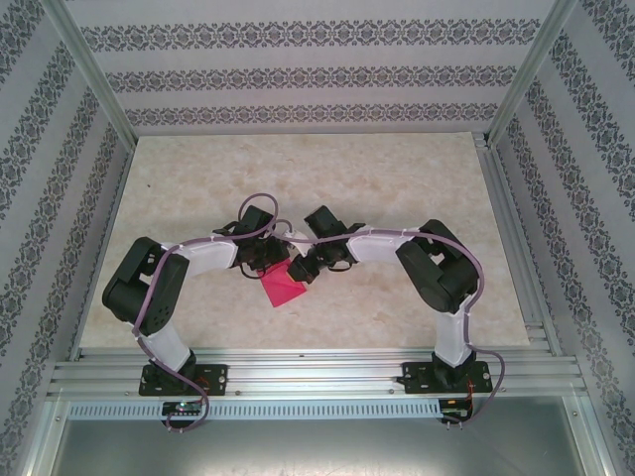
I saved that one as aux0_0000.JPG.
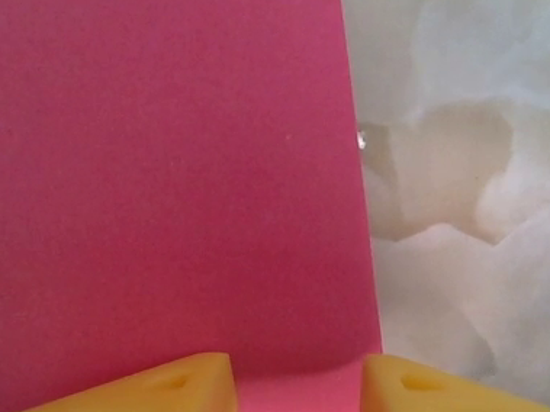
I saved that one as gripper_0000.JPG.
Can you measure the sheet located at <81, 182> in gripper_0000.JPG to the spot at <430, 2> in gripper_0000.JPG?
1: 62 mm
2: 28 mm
1
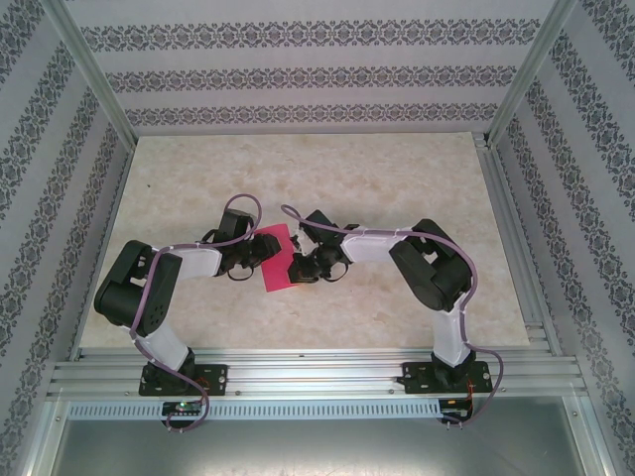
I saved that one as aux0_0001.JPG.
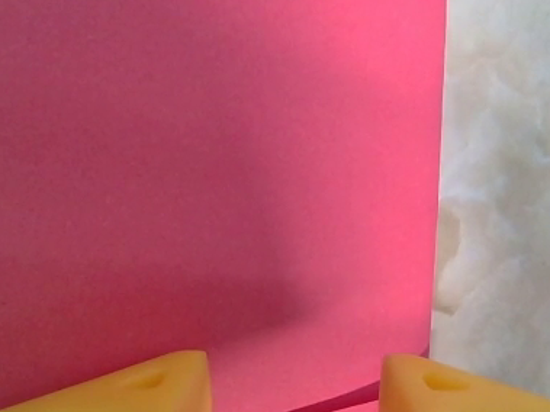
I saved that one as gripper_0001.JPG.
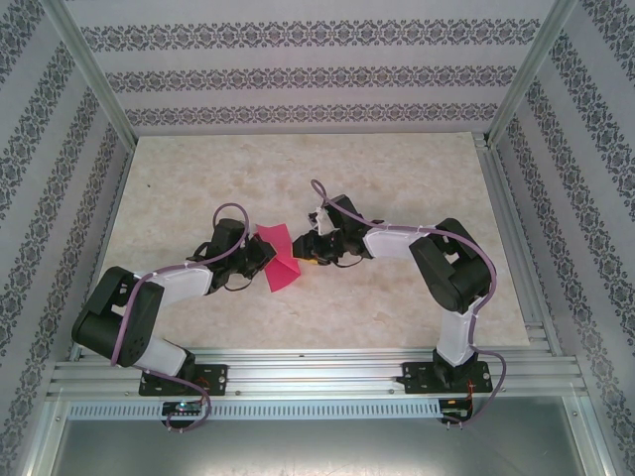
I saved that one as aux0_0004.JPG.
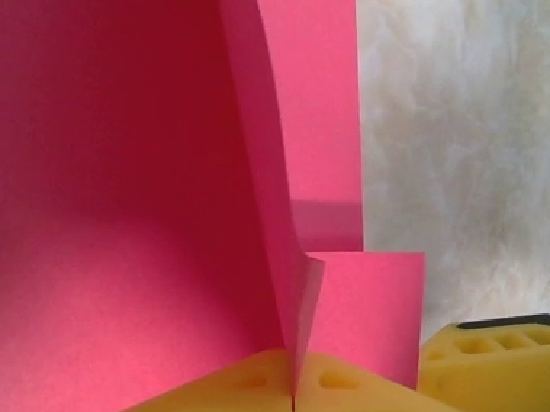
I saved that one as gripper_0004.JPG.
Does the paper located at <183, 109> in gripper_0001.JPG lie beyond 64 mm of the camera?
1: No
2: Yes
2
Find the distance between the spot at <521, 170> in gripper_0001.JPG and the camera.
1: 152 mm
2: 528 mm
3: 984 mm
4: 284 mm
1
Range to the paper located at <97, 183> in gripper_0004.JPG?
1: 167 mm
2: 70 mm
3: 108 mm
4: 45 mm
3
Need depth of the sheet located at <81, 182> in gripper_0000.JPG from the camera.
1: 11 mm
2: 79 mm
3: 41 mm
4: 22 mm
2
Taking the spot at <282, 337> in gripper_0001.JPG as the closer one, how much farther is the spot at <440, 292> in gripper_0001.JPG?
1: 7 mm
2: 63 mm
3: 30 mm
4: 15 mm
3
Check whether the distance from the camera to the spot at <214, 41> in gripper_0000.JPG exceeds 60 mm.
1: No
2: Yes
2
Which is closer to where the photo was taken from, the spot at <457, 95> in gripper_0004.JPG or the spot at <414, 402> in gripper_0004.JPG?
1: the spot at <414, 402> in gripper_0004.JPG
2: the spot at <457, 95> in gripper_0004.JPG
1
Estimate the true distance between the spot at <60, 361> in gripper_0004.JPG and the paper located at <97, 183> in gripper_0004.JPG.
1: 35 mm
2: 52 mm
1
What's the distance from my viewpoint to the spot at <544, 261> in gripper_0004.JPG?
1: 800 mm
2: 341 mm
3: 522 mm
2
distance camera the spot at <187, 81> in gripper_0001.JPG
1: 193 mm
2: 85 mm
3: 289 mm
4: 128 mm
2
